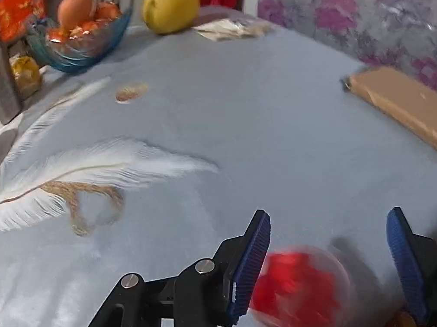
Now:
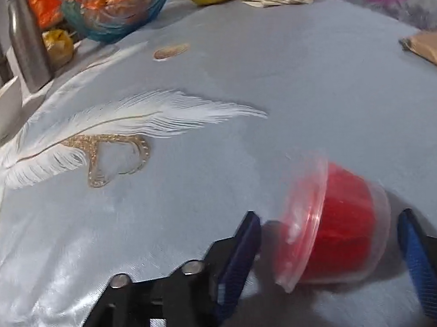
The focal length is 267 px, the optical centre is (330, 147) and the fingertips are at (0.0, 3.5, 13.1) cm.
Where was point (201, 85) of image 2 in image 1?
[160, 135]
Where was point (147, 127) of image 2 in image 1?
[117, 178]
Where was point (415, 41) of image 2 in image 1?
[354, 81]
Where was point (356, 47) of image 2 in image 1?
[298, 90]
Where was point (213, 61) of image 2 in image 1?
[170, 106]
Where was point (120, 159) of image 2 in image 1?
[98, 209]
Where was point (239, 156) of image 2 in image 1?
[197, 209]
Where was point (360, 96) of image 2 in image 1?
[298, 145]
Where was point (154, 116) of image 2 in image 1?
[122, 167]
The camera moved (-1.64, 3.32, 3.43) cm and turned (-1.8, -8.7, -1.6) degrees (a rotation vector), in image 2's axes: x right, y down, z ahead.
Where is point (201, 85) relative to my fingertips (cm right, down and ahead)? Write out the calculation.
Same point in image 1: (160, 135)
Lens distortion: too large to triangulate
Depth by eye ≈ 22.1 cm
Right of the camera ≈ -11.8 cm
Down from the camera ≈ -5.7 cm
Offset = (right, down, depth) − fingertips = (-11.8, -5.7, 22.1) − (0.0, 3.5, 13.1) = (-11.8, -9.2, 9.0) cm
Is that point where the fingertips would close? no
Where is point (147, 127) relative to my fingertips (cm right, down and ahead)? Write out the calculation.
Same point in image 1: (117, 178)
Lens distortion: too large to triangulate
Depth by eye ≈ 17.6 cm
Right of the camera ≈ -14.6 cm
Down from the camera ≈ -1.6 cm
Offset = (right, down, depth) − fingertips = (-14.6, -1.6, 17.6) − (0.0, 3.5, 13.1) = (-14.6, -5.1, 4.5) cm
Is that point where the fingertips would close? no
